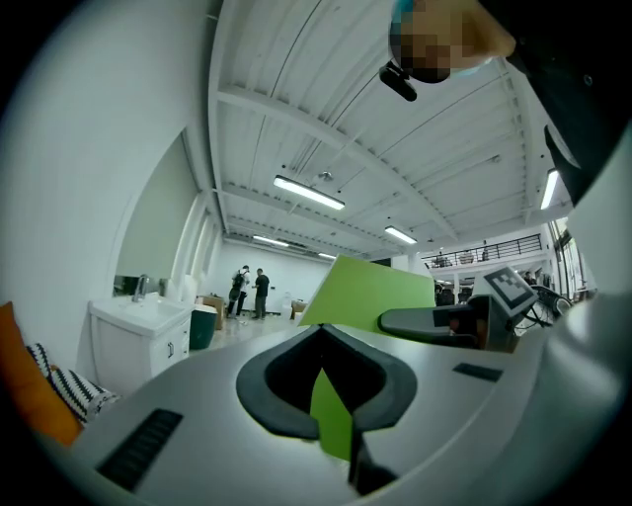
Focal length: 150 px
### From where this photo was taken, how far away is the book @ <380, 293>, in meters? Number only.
0.192

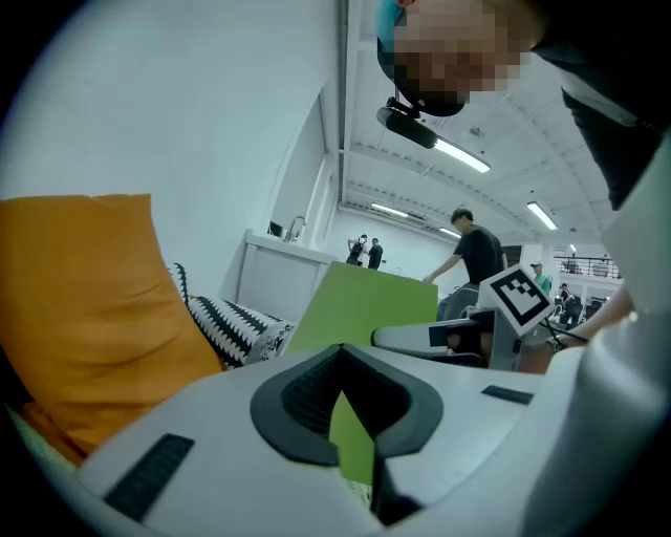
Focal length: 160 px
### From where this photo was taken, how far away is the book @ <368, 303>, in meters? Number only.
0.194

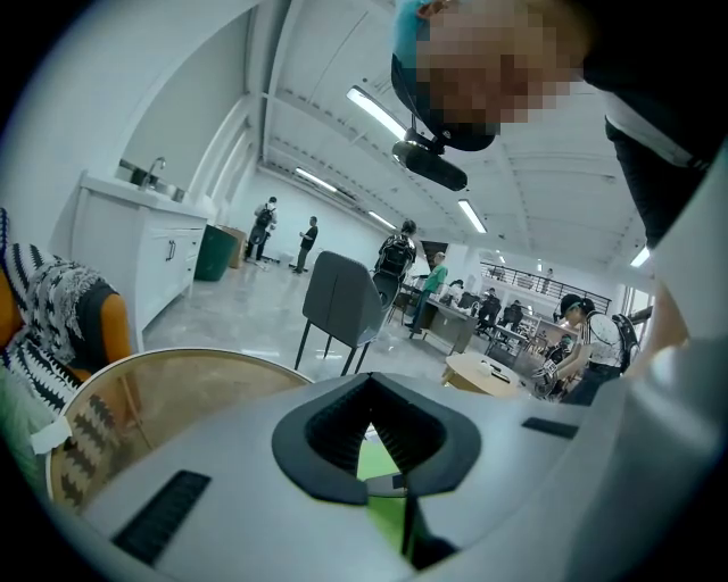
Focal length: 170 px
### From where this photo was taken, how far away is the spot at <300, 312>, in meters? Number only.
2.105

